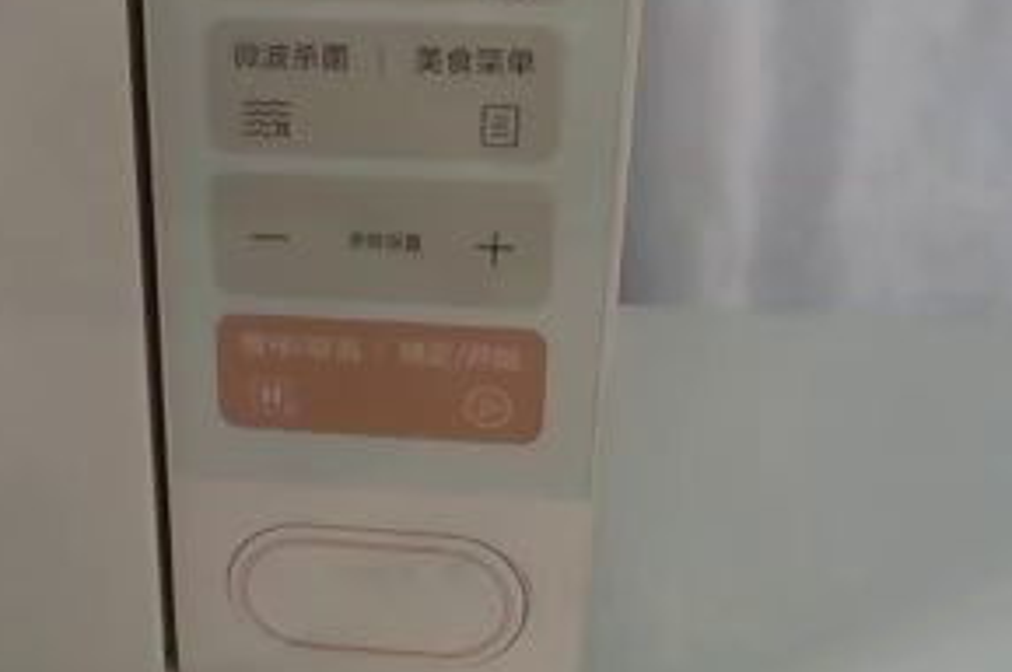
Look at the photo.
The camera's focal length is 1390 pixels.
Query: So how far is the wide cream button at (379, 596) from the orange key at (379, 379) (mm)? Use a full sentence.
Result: The 3D distance between the wide cream button at (379, 596) and the orange key at (379, 379) comes to 47 mm.
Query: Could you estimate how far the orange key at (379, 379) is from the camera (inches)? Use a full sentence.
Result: In camera coordinates, the orange key at (379, 379) has a depth of 9.7 in.
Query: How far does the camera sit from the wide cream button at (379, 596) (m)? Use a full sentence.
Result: The distance from the camera to the wide cream button at (379, 596) is 0.266 m.
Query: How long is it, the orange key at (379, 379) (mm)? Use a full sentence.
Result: In real life, the orange key at (379, 379) is about 58 mm long.
